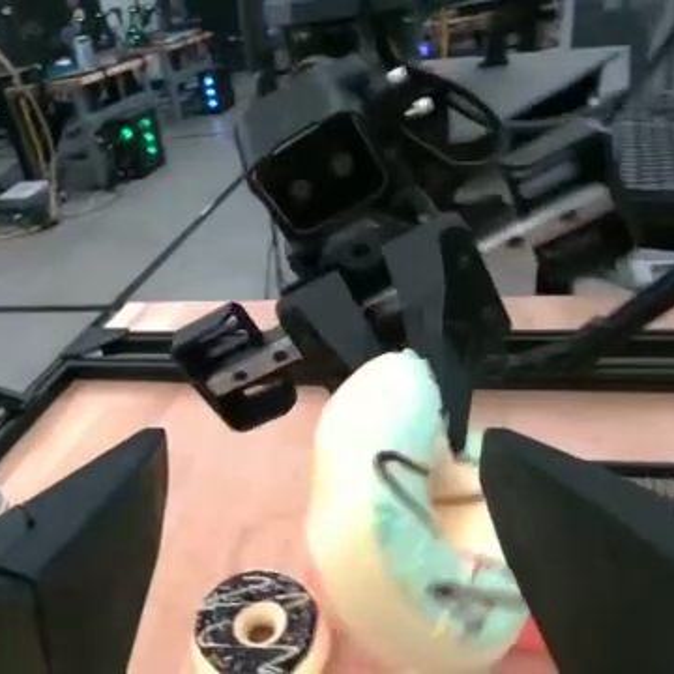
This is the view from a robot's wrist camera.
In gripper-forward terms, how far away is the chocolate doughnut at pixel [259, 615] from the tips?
0.184 m
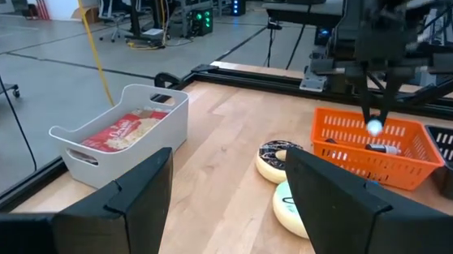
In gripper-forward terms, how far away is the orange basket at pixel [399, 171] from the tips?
0.193 m
